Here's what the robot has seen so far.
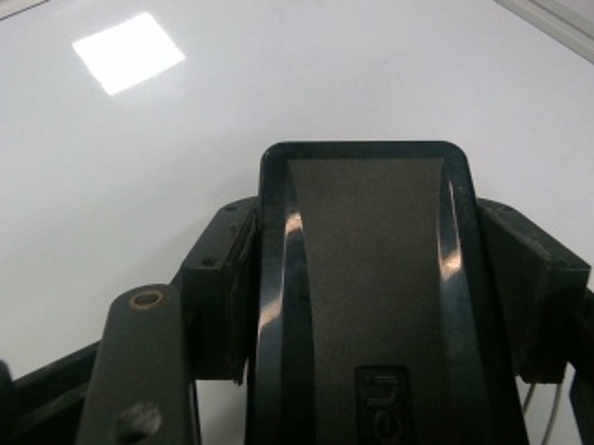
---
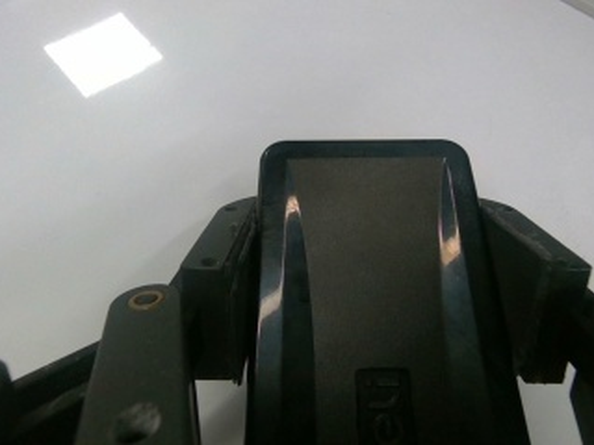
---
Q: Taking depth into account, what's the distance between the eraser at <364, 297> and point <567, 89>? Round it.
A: 13 centimeters
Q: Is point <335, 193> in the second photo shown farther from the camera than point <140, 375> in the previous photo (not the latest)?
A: Yep
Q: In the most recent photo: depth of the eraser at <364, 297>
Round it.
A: 8 centimeters
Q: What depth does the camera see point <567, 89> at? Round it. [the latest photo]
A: 15 centimeters
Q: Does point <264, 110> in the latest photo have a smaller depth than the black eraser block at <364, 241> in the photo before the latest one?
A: Nope
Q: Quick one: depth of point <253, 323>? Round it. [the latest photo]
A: 8 centimeters
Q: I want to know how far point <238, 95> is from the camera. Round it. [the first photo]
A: 15 centimeters
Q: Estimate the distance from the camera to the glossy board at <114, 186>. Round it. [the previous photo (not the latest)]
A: 13 centimeters
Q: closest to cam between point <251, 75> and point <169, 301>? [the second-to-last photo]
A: Point <169, 301>
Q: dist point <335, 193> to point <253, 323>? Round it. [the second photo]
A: 3 centimeters
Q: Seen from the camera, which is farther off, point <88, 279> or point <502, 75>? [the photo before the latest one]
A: Point <502, 75>
